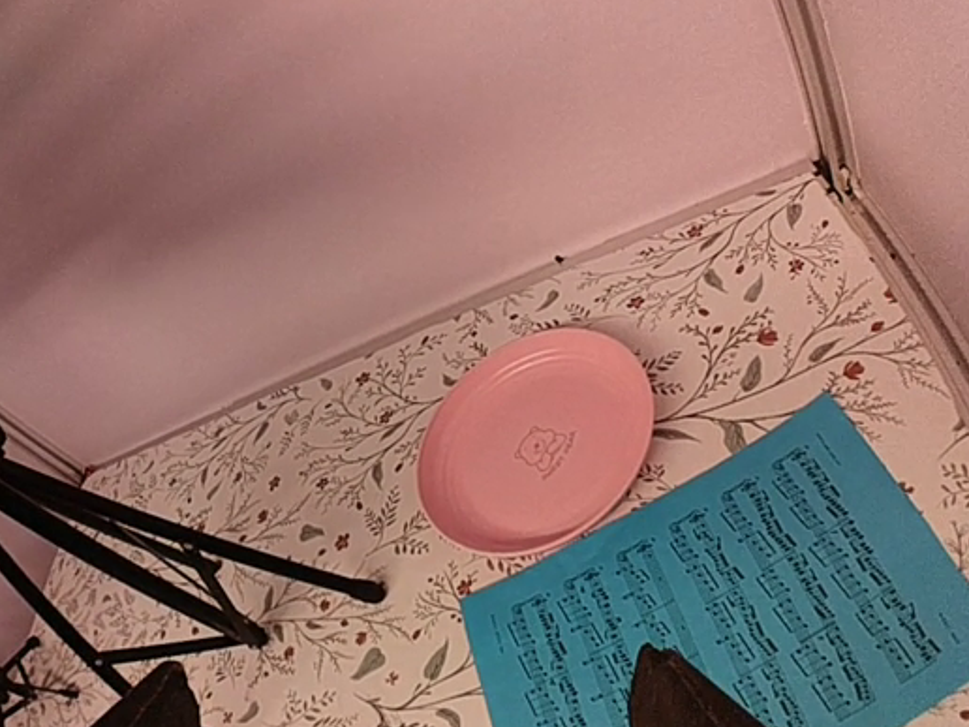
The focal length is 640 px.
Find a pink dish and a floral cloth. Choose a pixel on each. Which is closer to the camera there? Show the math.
Pink dish: at (538, 442), depth ≈ 48.8 cm
Floral cloth: at (753, 307), depth ≈ 44.3 cm
Comparison: 44.3 < 48.8
Closer: floral cloth
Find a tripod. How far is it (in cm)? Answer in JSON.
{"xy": [40, 502], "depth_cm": 37.1}
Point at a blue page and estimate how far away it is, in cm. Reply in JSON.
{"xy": [791, 570], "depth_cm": 31.7}
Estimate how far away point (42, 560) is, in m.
0.911
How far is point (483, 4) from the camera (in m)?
0.451
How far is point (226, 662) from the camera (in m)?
0.538
